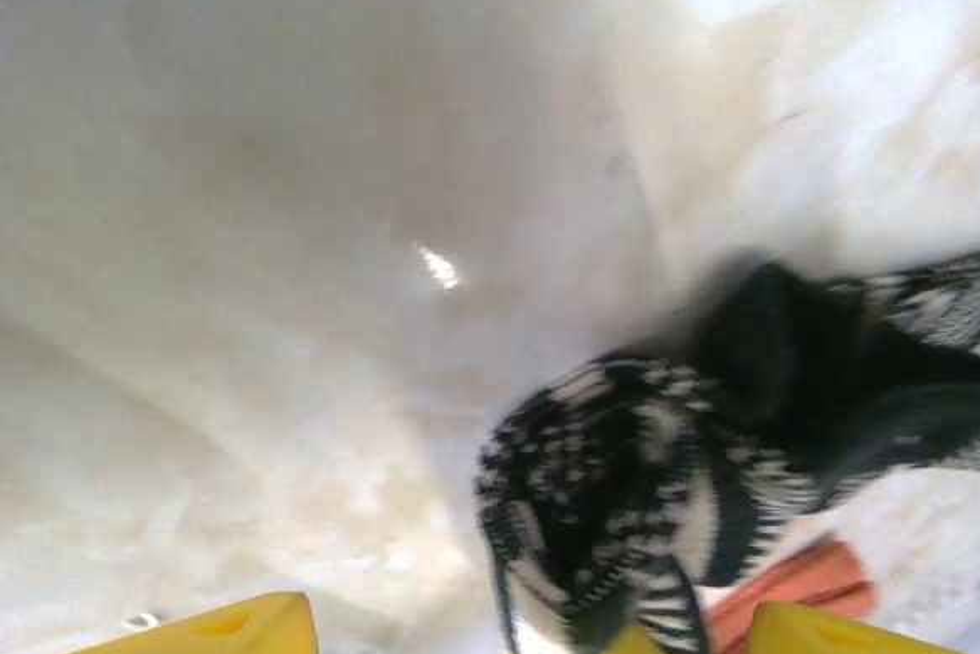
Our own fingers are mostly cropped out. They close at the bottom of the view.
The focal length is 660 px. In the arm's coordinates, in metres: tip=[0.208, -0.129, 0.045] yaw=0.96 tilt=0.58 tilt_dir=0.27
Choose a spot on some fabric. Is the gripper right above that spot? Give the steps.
Fabric: at (644, 481)
Going straight down, the gripper lands at: (480, 531)
Error right in the image ≈ 0.028 m
Error up in the image ≈ 0.001 m
Image right, in the arm's axes = (cos(yaw), sin(yaw)) = (cos(0.96), sin(0.96)) = (0.574, 0.819)
Image up, in the arm's axes = (-sin(yaw), cos(yaw)) = (-0.819, 0.574)
Move = error right × image right + error up × image up = 0.028 × (0.574, 0.819) + 0.001 × (-0.819, 0.574) = (0.015, 0.024) m
New position = tip + move = (0.208, -0.129) + (0.015, 0.024) = (0.223, -0.105) m
Length of the move = √(0.015² + 0.024²) = 0.028 m
Lined up (within 0.02 m)? 0.028 ≥ 0.02, so no
